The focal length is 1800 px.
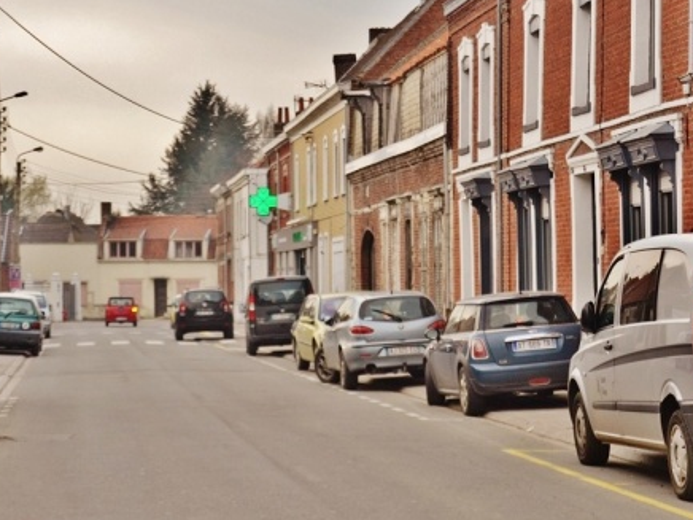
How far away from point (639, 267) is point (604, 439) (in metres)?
1.74

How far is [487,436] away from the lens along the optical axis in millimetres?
19142

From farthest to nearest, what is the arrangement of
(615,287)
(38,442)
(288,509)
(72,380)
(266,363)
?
(266,363) > (72,380) > (38,442) > (615,287) > (288,509)

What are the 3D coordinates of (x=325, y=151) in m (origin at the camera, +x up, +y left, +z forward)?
(3.62, 0.72, 60.22)

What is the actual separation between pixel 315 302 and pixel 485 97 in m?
5.66

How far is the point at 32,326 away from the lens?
148 ft

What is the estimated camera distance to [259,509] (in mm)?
12505

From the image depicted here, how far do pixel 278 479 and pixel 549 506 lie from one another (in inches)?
108

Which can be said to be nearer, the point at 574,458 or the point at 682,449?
the point at 682,449

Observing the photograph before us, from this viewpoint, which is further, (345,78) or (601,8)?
(345,78)

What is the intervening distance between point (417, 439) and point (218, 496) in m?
5.61

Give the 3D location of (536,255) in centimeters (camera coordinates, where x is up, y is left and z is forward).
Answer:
(9, -339, 3205)

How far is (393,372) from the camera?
30739 mm

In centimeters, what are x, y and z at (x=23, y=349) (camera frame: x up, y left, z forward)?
(-225, 819, 4558)

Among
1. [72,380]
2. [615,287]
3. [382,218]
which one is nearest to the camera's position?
[615,287]

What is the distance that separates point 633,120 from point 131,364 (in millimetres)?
15908

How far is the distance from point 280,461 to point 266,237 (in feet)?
207

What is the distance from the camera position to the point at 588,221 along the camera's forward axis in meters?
29.3

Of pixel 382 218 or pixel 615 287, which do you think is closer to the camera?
pixel 615 287

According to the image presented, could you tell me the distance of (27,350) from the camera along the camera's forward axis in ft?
151

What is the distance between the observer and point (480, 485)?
553 inches

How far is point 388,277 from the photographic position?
47.6 m

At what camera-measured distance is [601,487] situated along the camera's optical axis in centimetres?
1394
